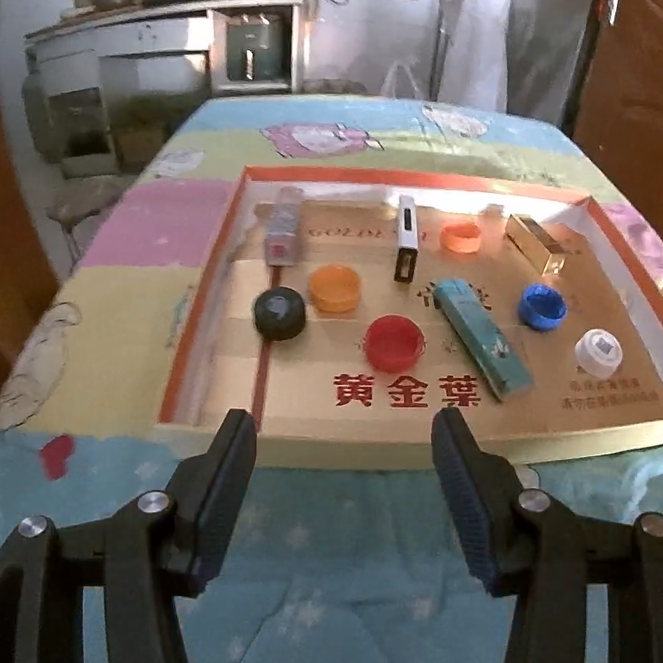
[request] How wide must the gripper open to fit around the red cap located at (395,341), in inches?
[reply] 1.2 inches
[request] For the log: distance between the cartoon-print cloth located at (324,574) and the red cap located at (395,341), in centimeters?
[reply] 12.3 centimeters
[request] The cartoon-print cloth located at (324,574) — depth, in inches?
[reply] 5.9 inches
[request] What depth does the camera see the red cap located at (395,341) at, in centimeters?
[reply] 22.6 centimeters
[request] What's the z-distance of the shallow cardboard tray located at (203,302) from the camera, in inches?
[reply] 8.8 inches
